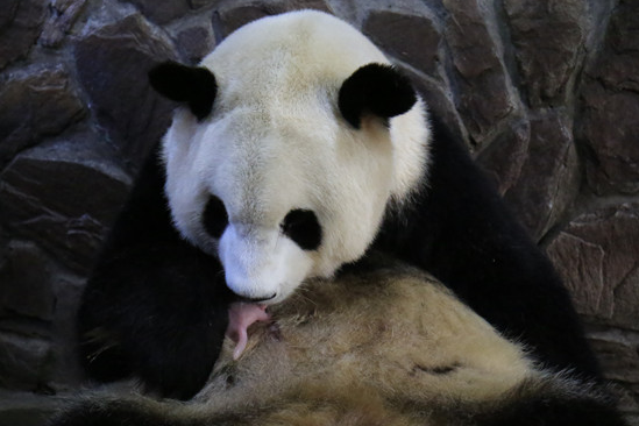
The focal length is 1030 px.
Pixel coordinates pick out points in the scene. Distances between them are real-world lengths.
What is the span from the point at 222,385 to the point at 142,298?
0.25m

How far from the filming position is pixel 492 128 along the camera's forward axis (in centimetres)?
336

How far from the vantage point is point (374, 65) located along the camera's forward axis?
6.60 feet

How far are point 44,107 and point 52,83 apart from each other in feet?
0.29

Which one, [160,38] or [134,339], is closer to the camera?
[134,339]

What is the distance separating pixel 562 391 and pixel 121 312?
0.94 m

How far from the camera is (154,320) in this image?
2.06 metres

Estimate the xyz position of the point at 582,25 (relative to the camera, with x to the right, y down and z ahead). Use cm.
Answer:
(83, -59, 330)

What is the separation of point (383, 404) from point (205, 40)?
1.60m

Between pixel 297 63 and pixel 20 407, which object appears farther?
pixel 20 407

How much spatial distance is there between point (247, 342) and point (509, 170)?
4.67 feet

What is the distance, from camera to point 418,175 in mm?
2294

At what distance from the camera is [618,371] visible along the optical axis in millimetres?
3452

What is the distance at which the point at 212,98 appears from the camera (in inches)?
82.3

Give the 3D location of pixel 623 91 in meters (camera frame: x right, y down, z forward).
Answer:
(0.96, -0.38, 3.32)

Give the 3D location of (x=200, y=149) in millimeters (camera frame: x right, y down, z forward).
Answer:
(-238, -127, 2060)

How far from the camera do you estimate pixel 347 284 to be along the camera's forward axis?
2.33m

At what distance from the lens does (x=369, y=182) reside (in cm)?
215

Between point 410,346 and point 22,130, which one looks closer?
point 410,346

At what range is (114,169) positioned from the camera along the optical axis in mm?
3383

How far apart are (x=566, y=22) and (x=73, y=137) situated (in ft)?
5.37
